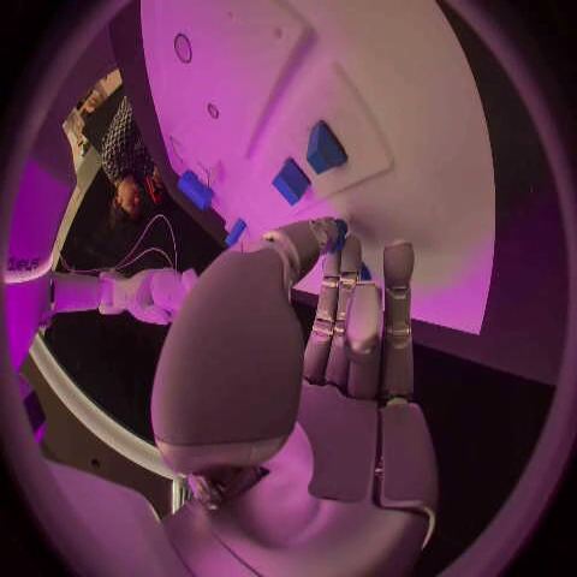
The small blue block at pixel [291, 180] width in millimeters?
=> 19
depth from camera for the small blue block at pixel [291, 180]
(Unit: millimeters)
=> 103
